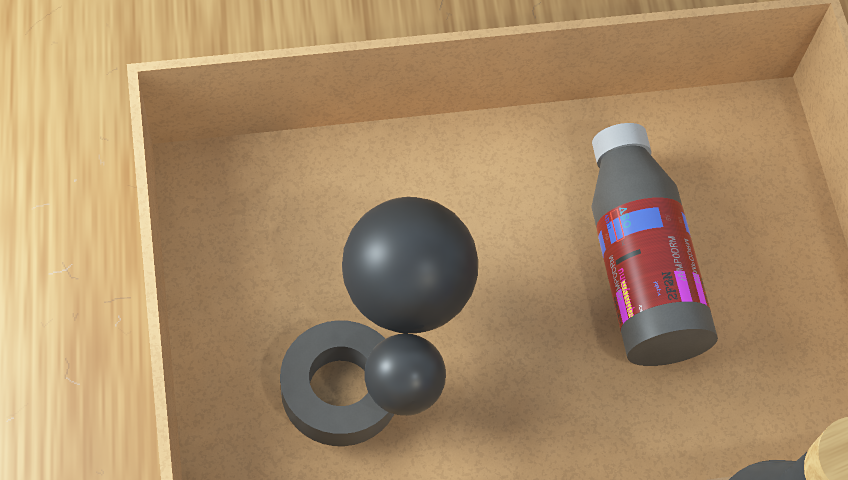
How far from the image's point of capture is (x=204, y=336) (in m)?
0.757

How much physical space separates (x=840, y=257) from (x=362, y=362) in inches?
10.63

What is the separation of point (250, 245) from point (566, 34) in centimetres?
20.2

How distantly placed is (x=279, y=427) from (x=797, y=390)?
269mm

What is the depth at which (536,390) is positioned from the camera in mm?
755

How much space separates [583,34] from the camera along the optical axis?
0.778m

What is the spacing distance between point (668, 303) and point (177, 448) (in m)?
0.252

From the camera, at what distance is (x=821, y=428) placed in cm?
75.5

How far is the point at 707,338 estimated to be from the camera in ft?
2.430

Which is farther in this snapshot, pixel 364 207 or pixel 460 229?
pixel 364 207

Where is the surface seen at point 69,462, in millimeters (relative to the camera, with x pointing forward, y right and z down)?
(726, -176, 110)

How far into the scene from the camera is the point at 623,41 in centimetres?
79.0

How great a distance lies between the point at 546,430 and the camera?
2.446ft

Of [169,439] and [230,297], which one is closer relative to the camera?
[169,439]

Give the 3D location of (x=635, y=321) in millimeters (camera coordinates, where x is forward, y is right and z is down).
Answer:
(736, 106, 41)

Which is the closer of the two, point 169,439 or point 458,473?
point 169,439

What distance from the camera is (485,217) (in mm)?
799
